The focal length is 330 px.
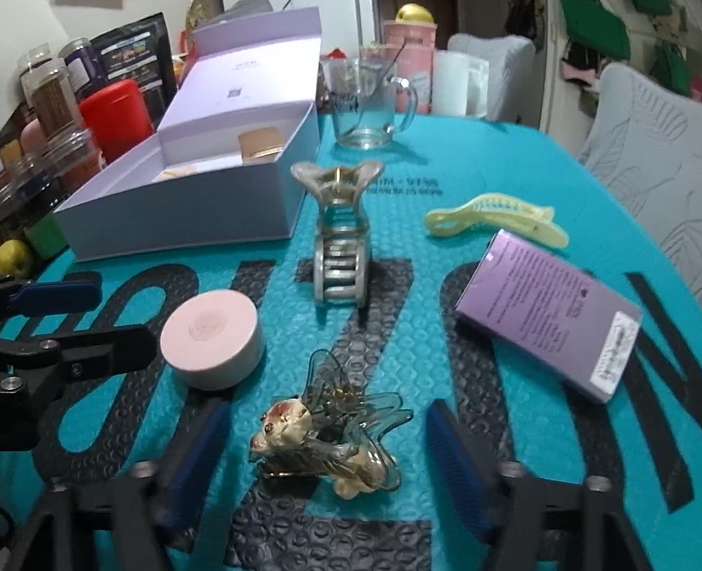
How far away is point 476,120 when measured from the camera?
1.445 ft

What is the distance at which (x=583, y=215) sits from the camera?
0.803 feet

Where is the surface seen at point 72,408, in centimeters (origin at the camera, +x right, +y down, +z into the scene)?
(-15.2, 6.4, 12.0)

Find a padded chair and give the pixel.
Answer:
[679,164]

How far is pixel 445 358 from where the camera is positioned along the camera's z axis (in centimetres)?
14.5

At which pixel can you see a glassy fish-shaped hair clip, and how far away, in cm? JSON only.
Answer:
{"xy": [330, 445], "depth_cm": 9.1}

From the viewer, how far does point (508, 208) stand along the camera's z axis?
215 millimetres

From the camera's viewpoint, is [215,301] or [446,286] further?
[446,286]

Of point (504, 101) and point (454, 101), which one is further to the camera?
point (504, 101)

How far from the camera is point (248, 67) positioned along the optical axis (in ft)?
1.282

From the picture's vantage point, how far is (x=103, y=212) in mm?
200

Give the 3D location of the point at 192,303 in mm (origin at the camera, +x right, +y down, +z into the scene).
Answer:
(-79, 8, 149)

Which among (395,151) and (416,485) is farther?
(395,151)

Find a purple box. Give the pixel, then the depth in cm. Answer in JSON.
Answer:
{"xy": [552, 318], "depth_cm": 13.0}

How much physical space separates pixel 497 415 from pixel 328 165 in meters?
0.284

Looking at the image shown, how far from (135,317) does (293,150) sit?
165 millimetres

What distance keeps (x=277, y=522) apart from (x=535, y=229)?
9.21 inches

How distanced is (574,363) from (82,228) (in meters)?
0.351

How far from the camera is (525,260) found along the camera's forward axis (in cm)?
14.4

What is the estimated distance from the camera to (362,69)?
0.953 ft

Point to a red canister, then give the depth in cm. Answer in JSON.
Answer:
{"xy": [116, 112], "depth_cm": 29.9}

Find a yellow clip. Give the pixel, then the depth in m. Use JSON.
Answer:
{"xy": [494, 217], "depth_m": 0.216}

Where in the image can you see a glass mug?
(367,106)
